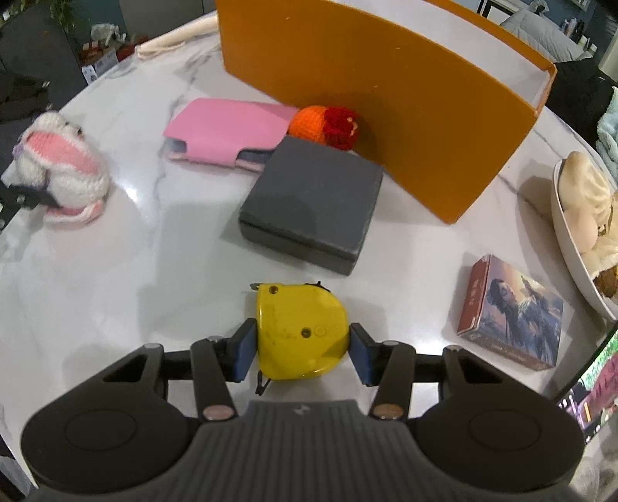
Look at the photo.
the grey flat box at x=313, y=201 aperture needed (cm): 7.2
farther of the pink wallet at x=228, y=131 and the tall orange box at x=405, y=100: pink wallet
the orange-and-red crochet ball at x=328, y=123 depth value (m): 0.184
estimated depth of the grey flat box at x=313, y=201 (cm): 16.5
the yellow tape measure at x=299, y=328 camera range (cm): 13.1
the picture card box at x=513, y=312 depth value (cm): 15.1
